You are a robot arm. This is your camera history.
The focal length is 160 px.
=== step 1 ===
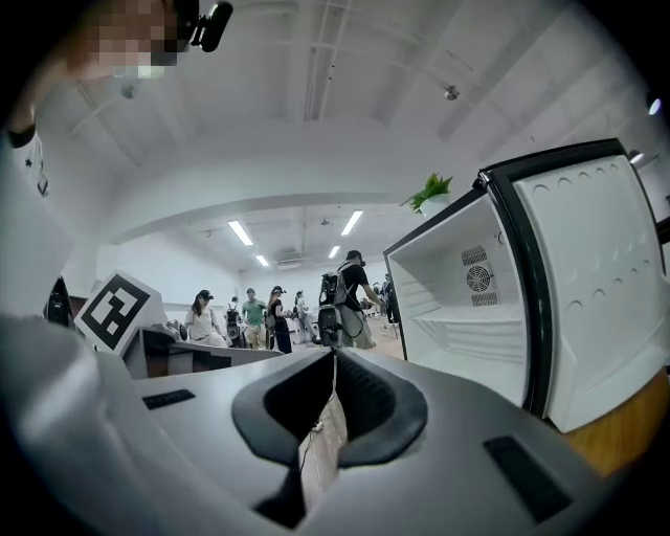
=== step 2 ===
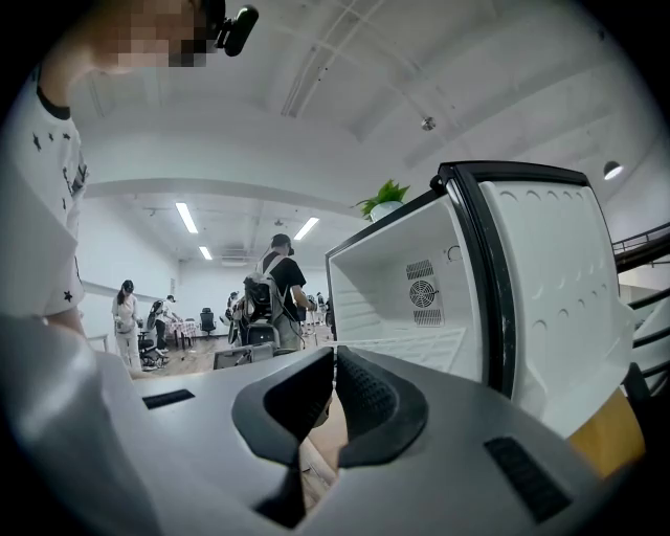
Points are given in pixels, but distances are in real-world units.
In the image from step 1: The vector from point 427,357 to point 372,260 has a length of 465 cm.
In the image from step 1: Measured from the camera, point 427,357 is 46 cm away.
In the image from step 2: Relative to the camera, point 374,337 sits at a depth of 50 cm.
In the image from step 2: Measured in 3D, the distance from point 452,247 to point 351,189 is 175 cm.
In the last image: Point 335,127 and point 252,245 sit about 383 cm from each other.
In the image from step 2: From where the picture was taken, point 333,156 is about 179 cm away.
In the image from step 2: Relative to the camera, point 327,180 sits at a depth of 165 cm.
